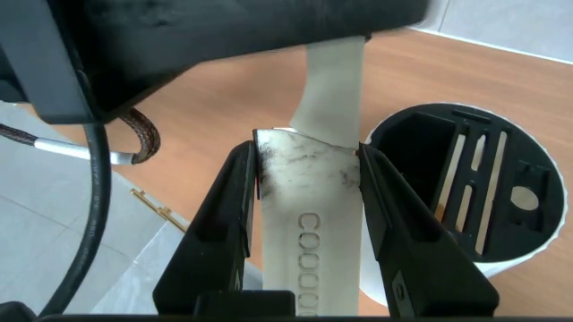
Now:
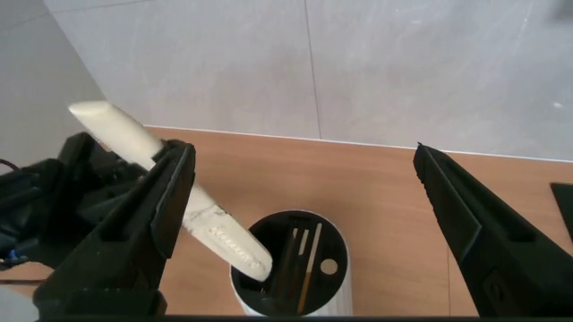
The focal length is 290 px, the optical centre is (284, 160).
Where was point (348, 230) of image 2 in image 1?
hidden
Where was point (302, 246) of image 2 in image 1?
[470, 160]
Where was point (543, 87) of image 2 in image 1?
out of view
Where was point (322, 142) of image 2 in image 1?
[435, 39]
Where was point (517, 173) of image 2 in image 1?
out of view
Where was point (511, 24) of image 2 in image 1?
out of view
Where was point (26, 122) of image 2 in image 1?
out of view
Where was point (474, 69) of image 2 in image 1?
out of view
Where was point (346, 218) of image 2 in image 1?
hidden
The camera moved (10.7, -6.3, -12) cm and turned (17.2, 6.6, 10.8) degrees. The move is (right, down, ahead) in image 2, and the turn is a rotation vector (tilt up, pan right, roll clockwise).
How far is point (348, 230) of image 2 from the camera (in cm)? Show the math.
Match in image 1: hidden, so can't triangulate
Estimated depth: about 61.2 cm
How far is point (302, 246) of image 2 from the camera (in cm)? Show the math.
Match in image 1: (470, 160)
Lens distortion: small
Corrected for the turn = (470, 160) rotated by (-17.2, -6.6, -10.8) degrees = (435, 215)
Shift in x = 435 - 302 = 133 px
Pixels from centre = 435 - 284 = 151 px
Depth = (focal length * move right - pixels from centre * move ahead) / shift = (290 * 10.7 - 151 * (-12)) / 133 = (3103 - (-1812)) / 133 = 4915 / 133 = 37.0 cm
